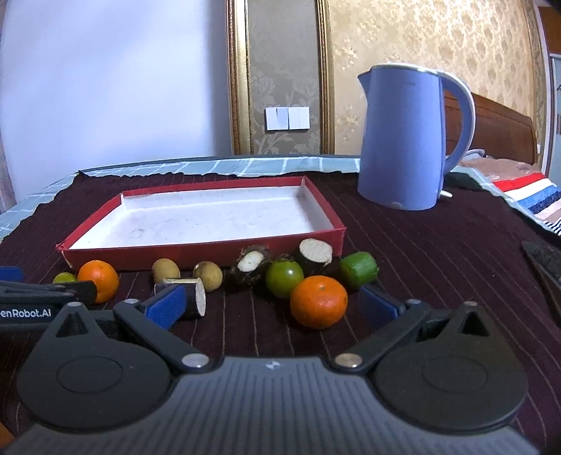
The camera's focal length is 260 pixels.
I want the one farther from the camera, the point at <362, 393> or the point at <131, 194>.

point at <131, 194>

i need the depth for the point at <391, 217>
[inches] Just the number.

13.6

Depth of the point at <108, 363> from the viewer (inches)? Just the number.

1.9

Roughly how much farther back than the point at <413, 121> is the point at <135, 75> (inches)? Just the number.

20.6

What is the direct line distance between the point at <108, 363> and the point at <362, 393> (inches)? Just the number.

2.3

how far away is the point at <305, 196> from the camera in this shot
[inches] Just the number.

15.6

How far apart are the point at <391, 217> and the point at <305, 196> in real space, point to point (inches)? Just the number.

5.2

